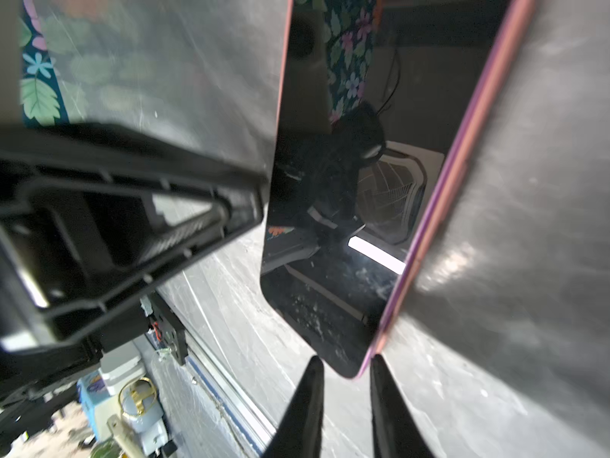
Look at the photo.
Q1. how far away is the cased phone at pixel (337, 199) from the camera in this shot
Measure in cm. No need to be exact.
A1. 10 centimetres

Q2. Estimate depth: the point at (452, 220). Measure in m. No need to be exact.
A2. 0.08 metres

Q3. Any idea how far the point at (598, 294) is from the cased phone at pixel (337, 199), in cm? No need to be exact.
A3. 8 centimetres

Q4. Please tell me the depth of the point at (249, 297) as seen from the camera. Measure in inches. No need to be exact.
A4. 8 inches

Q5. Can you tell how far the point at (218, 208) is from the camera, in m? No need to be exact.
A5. 0.11 metres

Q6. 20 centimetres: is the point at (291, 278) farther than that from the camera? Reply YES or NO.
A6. NO

